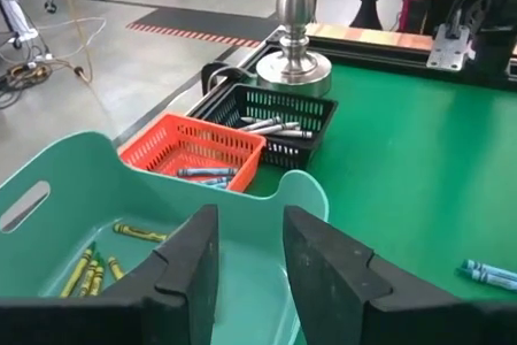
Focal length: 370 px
(1) For alignment with the orange bin at column 185, row 143, would you move the gripper left or right?
Solution: left
(2) Side of the teal bin at column 14, row 246 with respect to the end effector: left or right?
Solution: left
(3) Before grasping, in my camera's picture, do I need to go up or down to point straight at the yellow-green crayon at column 124, row 229?
Solution: down
(4) How far ahead of the fingertips is the yellow crayon at column 72, row 280, measured along the gripper's pointing direction? (in cm) Just the number.
Solution: 21.1
(5) In the picture from the camera on the wrist, what's the up/down difference between the yellow crayon at column 72, row 280 and the gripper's direction line? (in cm) Just the number. Use signs: + is up.
Solution: -18.9
